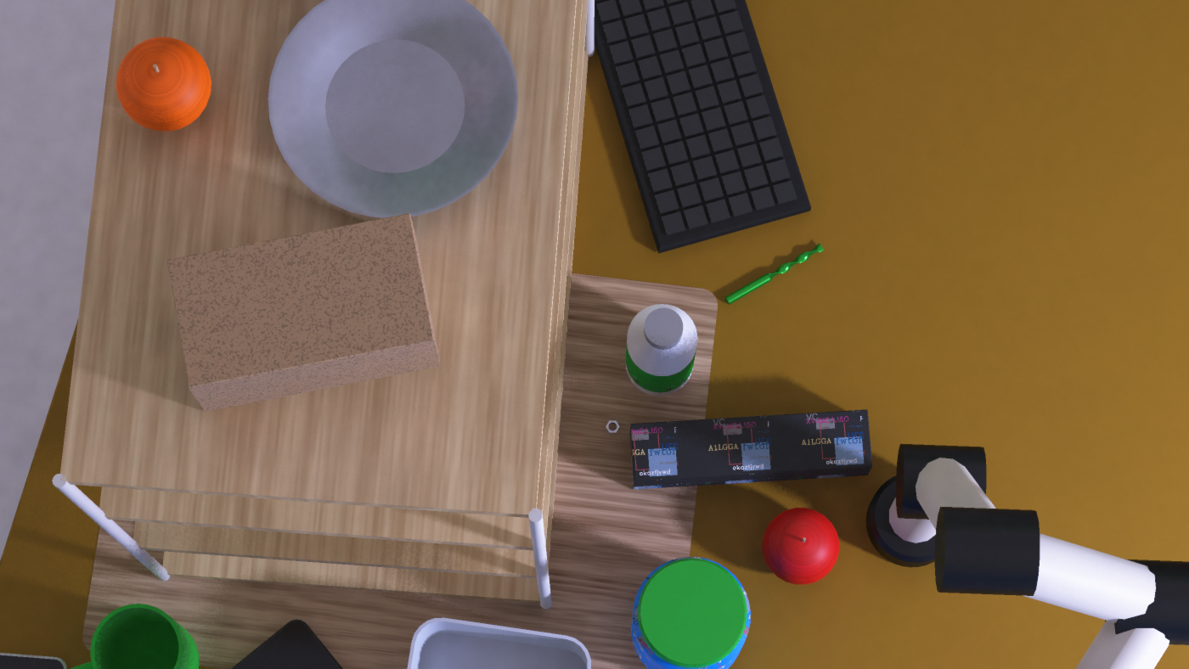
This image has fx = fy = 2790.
Checking: how far is the bottle at (661, 350) from my camera right now? Answer in metres. Just the number.
=> 2.15
How far do you reckon the plate at (392, 103) is from the bottle at (661, 350)? Answer in metres. Just the number.
=> 0.40
Estimate depth: the plate at (392, 103). Answer in metres. Just the number.
=> 1.83
Depth to point (696, 430), please. Answer in metres. Just the number.
=> 2.21
Roughly how far is point (609, 38) from the box at (303, 312) in the actual scene? Answer in metres. Just the number.
=> 0.65
The box at (303, 312) — depth? Answer in metres. Just the number.
=> 1.73
Give me the depth of point (711, 93). Answer in metres. Just the number.
=> 2.29
